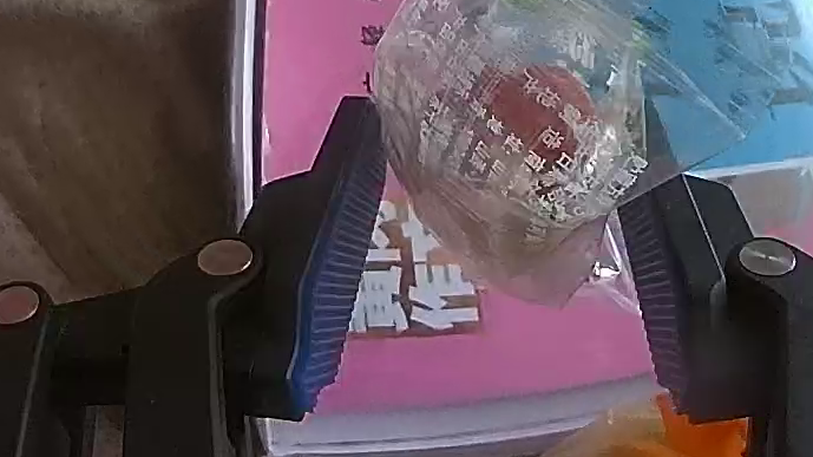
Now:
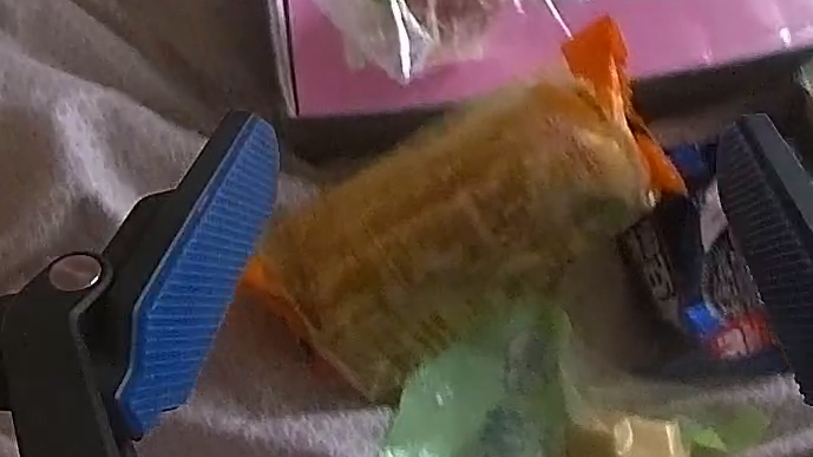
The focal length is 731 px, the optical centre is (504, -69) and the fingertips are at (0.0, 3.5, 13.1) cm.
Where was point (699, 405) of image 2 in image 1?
out of view
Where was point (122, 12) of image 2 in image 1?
[29, 174]
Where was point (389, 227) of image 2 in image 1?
out of view
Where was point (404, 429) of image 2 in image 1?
out of view
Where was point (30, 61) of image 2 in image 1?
out of view
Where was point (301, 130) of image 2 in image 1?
out of view
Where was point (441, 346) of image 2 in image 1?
out of view
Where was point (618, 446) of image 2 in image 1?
out of view
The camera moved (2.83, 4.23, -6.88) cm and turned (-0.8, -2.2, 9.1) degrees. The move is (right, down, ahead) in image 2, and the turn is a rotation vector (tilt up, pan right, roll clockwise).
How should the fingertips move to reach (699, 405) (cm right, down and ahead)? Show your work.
In image 1: out of view, so can't triangulate
Depth ≈ 15.2 cm
Right of the camera ≈ 4.9 cm
Down from the camera ≈ 12.0 cm
From the fingertips = (right, down, depth) − fingertips = (4.9, 12.0, 15.2) − (0.0, 3.5, 13.1) = (4.9, 8.5, 2.1) cm
Between the fingers? no
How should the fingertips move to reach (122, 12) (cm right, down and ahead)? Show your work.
In image 1: (29, 174)
Lens distortion: too large to triangulate
Depth ≈ 19.9 cm
Right of the camera ≈ -11.6 cm
Down from the camera ≈ 2.4 cm
From the fingertips = (right, down, depth) − fingertips = (-11.6, 2.4, 19.9) − (0.0, 3.5, 13.1) = (-11.6, -1.1, 6.8) cm
Between the fingers? no
